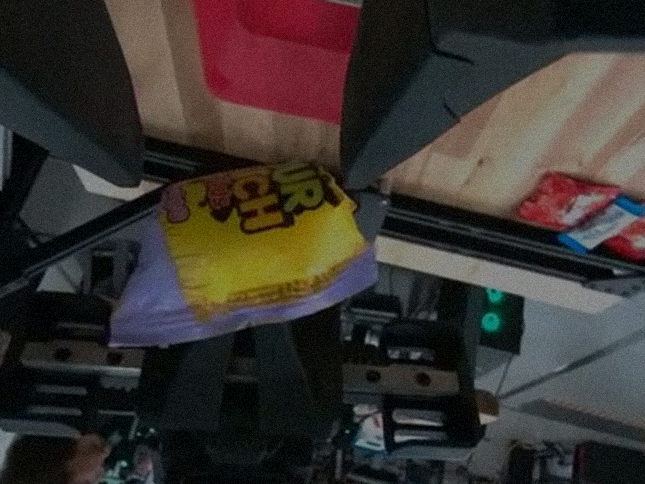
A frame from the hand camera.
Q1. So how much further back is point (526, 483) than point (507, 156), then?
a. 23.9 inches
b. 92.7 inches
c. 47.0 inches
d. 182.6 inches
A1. d

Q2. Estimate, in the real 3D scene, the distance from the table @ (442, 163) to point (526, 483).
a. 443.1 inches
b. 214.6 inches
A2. b

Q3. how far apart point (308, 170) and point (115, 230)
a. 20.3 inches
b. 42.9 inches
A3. a

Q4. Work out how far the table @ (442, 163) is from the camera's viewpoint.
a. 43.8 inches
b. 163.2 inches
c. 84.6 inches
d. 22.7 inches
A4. d

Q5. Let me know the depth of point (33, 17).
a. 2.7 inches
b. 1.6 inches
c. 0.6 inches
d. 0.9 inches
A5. a

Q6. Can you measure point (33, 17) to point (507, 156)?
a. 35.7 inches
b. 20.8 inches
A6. b

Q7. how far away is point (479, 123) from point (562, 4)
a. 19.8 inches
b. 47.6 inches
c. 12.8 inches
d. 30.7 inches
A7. a

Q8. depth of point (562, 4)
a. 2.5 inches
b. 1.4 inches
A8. b

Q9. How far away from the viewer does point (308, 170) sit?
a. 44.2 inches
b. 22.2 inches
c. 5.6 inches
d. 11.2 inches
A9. c

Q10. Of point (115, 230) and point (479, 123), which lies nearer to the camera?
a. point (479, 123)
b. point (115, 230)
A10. a

